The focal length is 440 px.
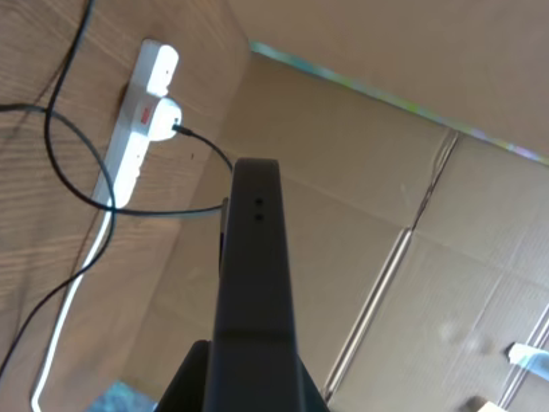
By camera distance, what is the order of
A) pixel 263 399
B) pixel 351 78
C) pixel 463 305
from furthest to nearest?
pixel 463 305
pixel 351 78
pixel 263 399

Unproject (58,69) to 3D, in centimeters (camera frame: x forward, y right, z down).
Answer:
(35.9, -18.7, -11.9)

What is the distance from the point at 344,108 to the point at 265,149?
0.596 feet

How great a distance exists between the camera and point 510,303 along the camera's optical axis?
890 mm

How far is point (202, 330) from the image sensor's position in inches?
37.54

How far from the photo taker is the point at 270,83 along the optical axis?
925 millimetres

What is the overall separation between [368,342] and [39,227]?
70.9cm

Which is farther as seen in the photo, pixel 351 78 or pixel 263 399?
pixel 351 78

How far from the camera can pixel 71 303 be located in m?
0.572

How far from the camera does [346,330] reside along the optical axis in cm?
92.6

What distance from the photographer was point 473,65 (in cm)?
55.7

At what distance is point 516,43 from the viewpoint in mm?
465

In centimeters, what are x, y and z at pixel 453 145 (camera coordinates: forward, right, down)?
(88.9, 34.4, -11.8)

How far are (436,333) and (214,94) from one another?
0.643 m

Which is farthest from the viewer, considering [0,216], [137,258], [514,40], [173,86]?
[137,258]

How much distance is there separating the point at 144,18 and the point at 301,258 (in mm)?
597

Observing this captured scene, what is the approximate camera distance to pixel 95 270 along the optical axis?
1.987ft

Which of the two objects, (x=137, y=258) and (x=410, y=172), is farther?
(x=410, y=172)

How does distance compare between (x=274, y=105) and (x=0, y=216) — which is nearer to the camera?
(x=0, y=216)

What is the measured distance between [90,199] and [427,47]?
1.488ft

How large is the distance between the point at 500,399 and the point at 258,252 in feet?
3.260

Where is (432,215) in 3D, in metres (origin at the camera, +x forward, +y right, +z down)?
(0.899, 0.309, 0.018)

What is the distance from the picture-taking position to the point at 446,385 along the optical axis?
91.0 cm
